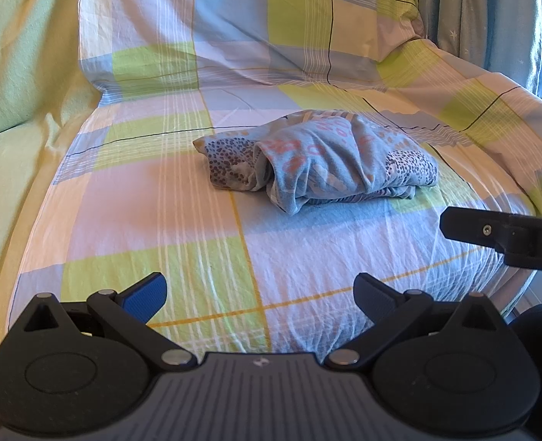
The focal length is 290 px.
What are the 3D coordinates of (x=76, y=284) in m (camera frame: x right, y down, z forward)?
(-0.168, 0.058, 0.202)

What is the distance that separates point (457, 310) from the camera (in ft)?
0.23

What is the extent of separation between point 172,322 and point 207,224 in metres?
0.10

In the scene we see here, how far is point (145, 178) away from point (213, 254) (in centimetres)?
13.6

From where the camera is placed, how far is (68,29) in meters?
0.37

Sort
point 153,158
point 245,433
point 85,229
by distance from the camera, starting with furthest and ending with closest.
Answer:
point 153,158 → point 85,229 → point 245,433

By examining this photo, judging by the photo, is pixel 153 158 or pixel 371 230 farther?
pixel 153 158

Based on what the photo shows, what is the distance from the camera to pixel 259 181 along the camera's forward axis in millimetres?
263

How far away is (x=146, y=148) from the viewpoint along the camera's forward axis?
0.35 metres

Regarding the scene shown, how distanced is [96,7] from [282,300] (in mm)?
595

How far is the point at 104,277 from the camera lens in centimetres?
21.1

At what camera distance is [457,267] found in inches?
10.84

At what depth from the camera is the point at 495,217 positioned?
0.11m

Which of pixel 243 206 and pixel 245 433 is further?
pixel 243 206

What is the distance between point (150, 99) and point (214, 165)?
34.0 cm

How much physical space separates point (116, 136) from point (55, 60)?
1.016 feet

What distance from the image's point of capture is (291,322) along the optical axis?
8.51 inches

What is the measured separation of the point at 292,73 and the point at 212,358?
679mm

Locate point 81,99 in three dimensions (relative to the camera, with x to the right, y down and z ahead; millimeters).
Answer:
(-416, -261, 484)

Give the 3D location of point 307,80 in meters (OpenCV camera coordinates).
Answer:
(0.092, -0.342, 0.642)

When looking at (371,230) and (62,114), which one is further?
(62,114)

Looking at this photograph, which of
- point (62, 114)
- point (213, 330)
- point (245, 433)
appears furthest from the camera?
point (62, 114)

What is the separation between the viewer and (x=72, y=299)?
7.55 inches
